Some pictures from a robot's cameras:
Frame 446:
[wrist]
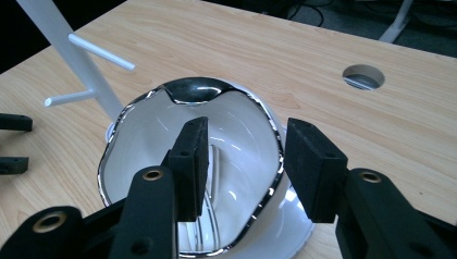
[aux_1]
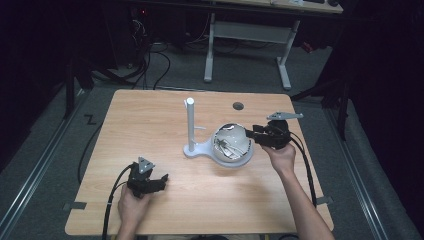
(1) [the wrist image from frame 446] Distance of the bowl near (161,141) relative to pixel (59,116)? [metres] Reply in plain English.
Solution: Approximately 0.229m.
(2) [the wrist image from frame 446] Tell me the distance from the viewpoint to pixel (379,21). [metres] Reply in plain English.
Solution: The depth is 1.372m.
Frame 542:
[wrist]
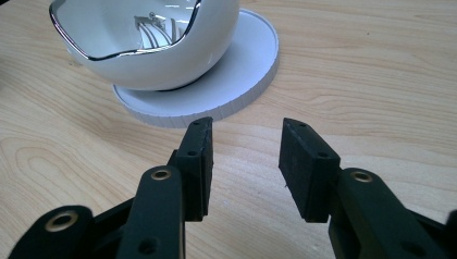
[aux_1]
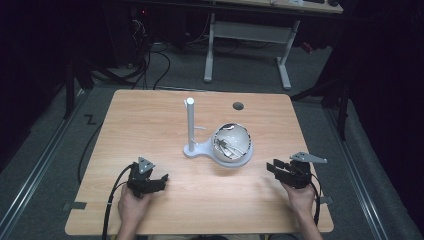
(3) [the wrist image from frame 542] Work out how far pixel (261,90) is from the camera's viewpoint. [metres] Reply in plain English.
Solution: 0.201m from the camera.
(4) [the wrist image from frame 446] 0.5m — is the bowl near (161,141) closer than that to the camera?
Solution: Yes
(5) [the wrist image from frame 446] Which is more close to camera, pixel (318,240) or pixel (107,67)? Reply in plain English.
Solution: Pixel (318,240) sits closer.
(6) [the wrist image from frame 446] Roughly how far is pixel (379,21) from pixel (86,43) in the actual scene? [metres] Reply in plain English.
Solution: 1.645m
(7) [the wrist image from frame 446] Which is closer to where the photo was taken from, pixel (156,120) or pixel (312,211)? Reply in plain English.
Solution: The nearer one is pixel (312,211).
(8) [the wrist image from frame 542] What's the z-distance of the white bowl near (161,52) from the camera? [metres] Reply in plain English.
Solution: 0.147m.
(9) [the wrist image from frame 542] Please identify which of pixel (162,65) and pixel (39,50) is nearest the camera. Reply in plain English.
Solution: Closer: pixel (162,65)
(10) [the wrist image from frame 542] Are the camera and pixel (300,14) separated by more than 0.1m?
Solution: Yes
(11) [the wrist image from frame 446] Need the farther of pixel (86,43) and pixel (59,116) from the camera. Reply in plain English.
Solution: Pixel (59,116) is deeper.
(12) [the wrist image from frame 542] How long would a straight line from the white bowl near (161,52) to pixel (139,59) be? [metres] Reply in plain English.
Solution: It comes to 0.015m.
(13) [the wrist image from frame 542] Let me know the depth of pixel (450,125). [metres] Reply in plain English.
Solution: Close to 0.158m.
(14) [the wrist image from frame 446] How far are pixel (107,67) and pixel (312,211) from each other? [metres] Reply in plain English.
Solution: 0.418m
